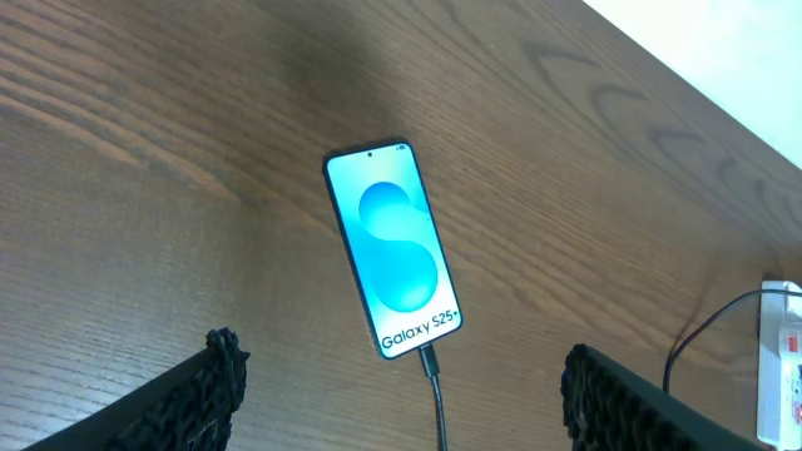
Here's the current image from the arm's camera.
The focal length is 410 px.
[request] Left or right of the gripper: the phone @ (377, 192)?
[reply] left
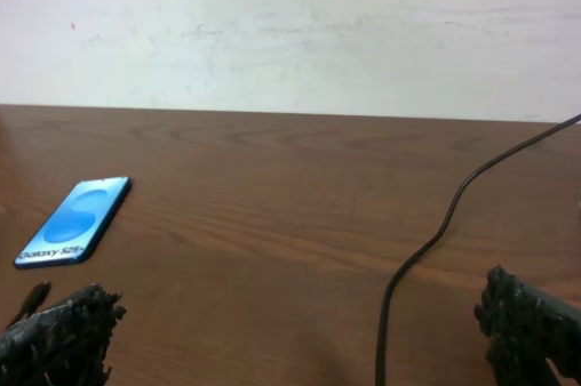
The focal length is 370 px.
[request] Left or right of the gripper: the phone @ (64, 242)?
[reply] left
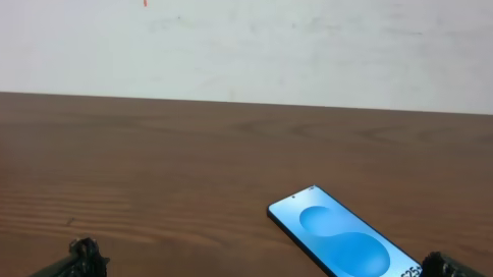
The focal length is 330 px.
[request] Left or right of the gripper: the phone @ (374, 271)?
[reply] right
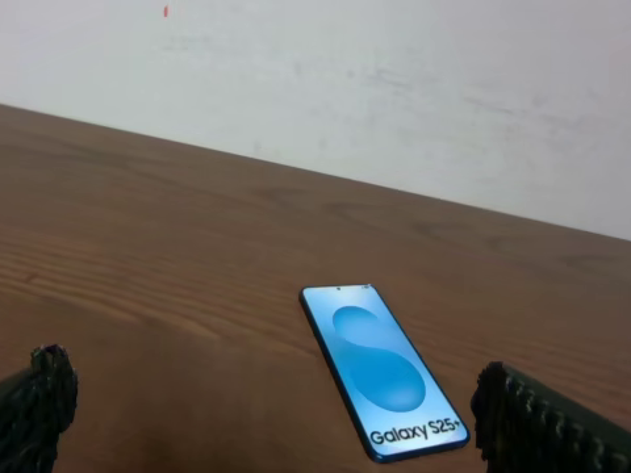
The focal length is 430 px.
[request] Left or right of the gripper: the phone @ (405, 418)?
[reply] right
